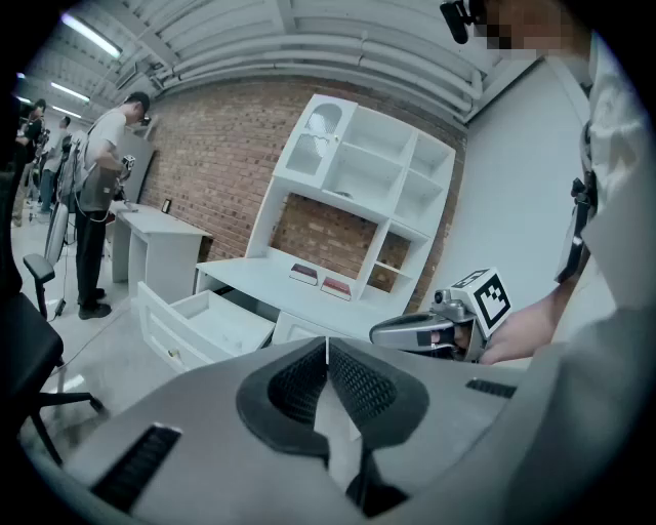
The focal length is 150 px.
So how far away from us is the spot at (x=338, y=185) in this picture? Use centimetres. 101.7 centimeters
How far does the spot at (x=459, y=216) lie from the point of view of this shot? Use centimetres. 98.1 centimeters
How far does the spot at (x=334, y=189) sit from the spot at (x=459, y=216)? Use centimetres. 100.1 centimeters
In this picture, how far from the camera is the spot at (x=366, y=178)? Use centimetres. 100.3 centimeters
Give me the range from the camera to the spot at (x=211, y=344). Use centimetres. 26.6 centimeters
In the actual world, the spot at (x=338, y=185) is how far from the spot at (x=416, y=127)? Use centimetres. 98.9 centimeters
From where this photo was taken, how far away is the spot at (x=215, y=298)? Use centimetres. 57.9 centimeters
